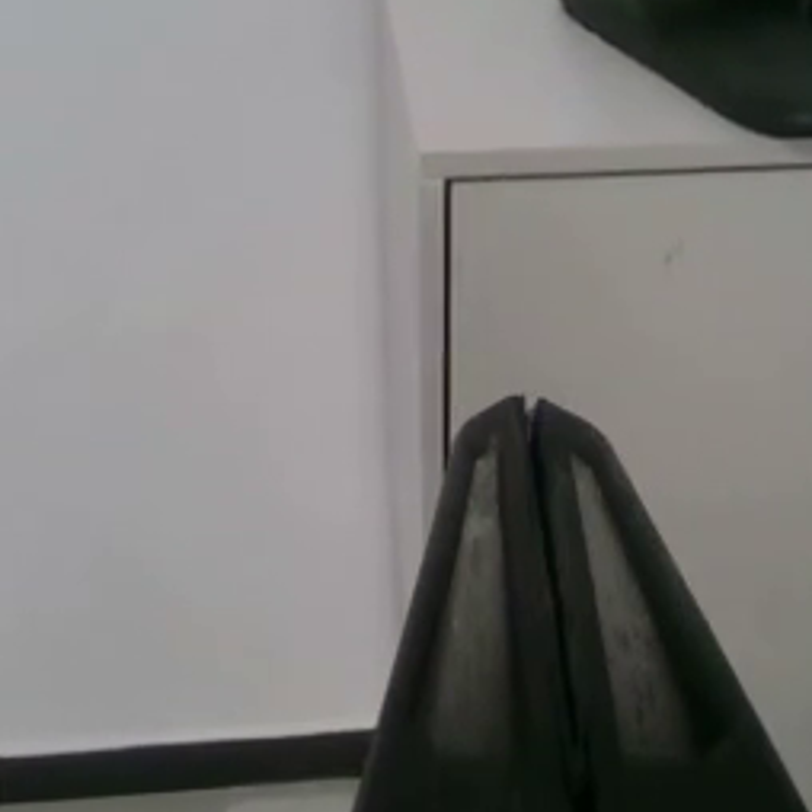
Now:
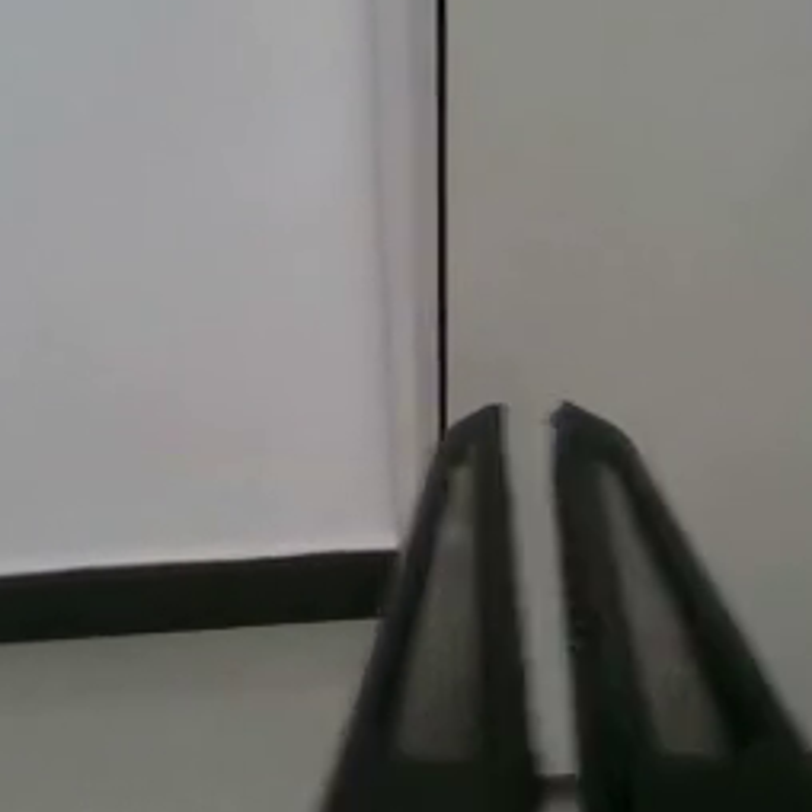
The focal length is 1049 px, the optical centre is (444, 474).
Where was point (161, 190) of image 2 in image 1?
[224, 493]
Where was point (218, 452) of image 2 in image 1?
[263, 665]
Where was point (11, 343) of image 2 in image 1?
[95, 596]
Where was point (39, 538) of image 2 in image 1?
[112, 725]
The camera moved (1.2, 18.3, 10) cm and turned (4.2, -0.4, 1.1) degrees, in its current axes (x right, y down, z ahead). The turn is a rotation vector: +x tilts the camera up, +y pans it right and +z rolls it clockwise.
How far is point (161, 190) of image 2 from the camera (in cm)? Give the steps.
Match in image 1: (224, 493)
Lens distortion: small
Without the rotation = (224, 493) rotated by (-4.2, 0.4, -1.1) degrees = (232, 574)
Disparity in y = 574 - 190 = 384 px
Pixels from centre = 574 - 474 = 100 px
Depth = (focal length * move down - pixels from centre * move ahead) / disparity = (1049 * 18.3 - 100 * 10) / 384 = (19196.7 - 1000) / 384 = 18196.7 / 384 = 47.4 cm
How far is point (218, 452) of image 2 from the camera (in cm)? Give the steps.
Match in image 1: (263, 665)
Lens distortion: small
Without the rotation = (263, 665) rotated by (-4.2, 0.4, -1.1) degrees = (272, 749)
Disparity in y = 749 - 452 = 297 px
Pixels from centre = 749 - 474 = 275 px
Depth = (focal length * move down - pixels from centre * move ahead) / disparity = (1049 * 18.3 - 275 * 10) / 297 = (19196.7 - 2750) / 297 = 16446.7 / 297 = 55.4 cm
